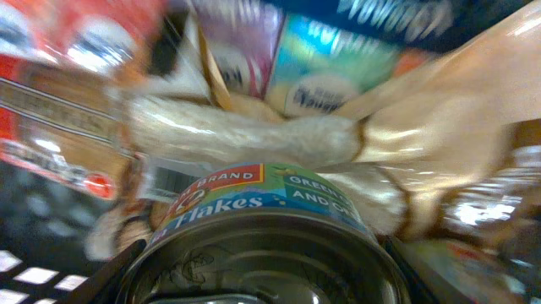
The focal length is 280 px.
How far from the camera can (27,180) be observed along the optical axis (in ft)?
0.69

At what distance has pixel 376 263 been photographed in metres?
0.07

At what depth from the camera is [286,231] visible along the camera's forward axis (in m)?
0.07

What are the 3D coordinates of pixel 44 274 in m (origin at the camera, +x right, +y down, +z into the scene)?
(-0.164, 0.091, 0.200)

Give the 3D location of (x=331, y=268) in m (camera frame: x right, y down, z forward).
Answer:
(0.016, 0.030, 0.069)

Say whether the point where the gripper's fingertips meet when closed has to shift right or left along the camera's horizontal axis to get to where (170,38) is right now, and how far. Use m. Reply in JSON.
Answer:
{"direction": "left", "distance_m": 0.048}

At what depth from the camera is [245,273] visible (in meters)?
0.07

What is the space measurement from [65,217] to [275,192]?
8.77 inches

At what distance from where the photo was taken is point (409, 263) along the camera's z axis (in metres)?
0.07

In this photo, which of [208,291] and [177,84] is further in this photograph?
[177,84]

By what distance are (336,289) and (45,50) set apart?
0.573 ft

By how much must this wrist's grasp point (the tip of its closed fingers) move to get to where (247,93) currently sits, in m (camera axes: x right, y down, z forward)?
(-0.010, -0.064, 0.043)

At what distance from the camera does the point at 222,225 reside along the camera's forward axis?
0.212 ft

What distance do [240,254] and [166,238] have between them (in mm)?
18

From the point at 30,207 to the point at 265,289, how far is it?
23.8 centimetres

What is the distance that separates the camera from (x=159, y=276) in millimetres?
68

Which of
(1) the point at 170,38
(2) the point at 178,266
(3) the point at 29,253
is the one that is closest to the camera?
(2) the point at 178,266

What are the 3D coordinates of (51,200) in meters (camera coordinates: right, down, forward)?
(-0.172, 0.039, 0.216)

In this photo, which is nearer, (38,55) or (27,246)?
(38,55)

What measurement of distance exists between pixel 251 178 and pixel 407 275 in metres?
0.05

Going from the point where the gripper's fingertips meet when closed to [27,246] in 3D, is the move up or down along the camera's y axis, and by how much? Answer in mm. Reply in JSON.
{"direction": "down", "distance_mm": 38}

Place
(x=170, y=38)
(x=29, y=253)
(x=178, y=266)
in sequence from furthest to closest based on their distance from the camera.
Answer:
1. (x=29, y=253)
2. (x=170, y=38)
3. (x=178, y=266)

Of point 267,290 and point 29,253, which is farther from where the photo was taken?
point 29,253

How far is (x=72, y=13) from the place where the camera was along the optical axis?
132mm

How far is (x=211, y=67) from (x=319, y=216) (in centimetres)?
9.9

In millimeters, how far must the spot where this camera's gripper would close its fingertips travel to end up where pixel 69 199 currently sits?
197

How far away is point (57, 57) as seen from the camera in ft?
0.47
